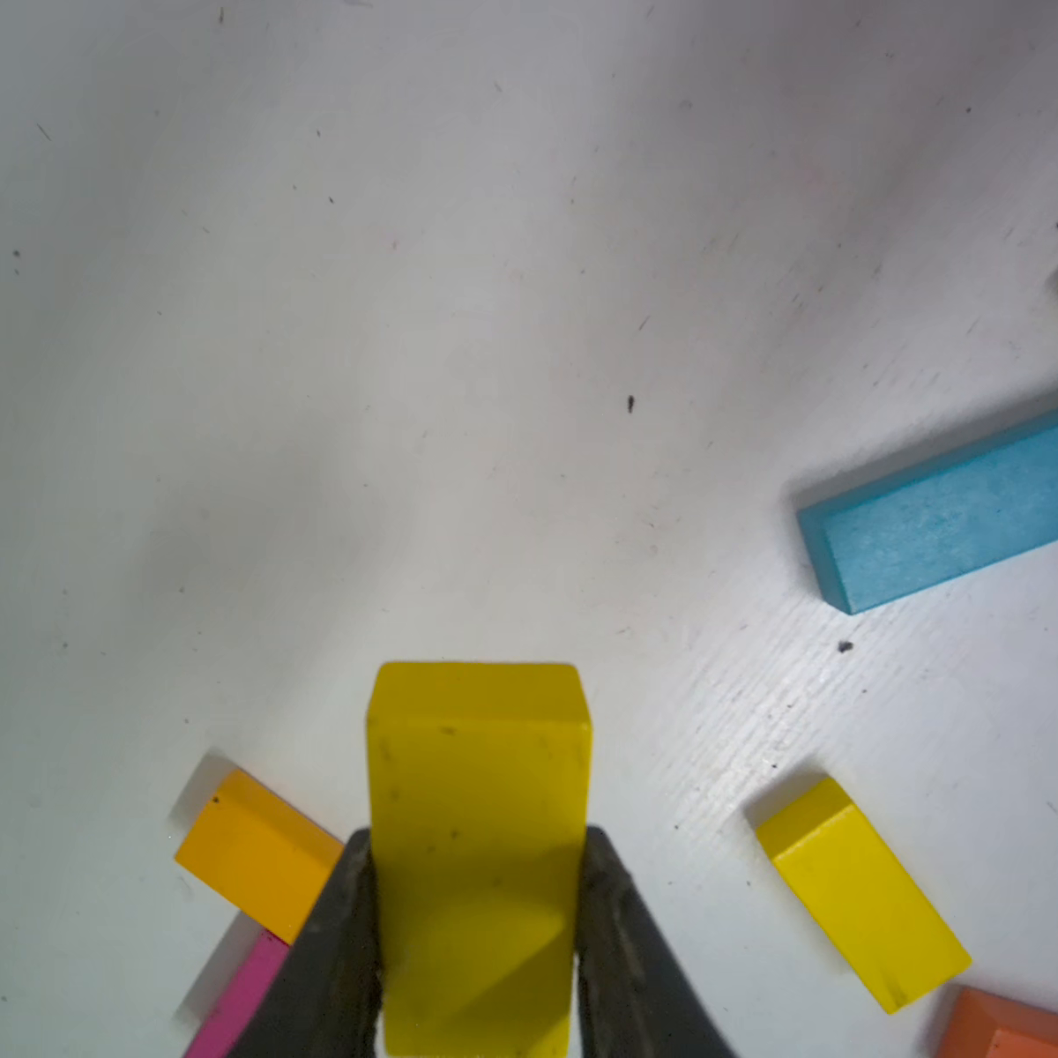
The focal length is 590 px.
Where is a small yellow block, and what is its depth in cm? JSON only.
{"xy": [823, 846], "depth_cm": 17.7}
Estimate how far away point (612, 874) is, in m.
0.081
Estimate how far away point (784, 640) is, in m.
0.185
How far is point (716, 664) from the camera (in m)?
0.188
